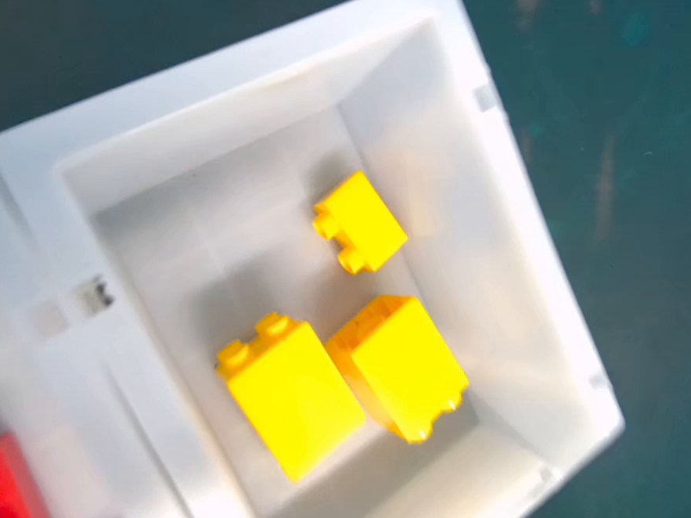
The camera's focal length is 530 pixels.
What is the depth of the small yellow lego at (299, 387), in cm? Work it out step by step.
Physical size ≈ 3.1 cm
Opposite edges: (250, 420), (334, 364)
Apparent size = √((334 − 250)² + (420 − 364)²) = 101 px
Depth = focal length × physical size / apparent size = 530 × 3.1 / 101 = 16.3 cm
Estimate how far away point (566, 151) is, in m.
0.256
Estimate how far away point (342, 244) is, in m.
0.206
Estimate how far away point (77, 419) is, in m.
0.110
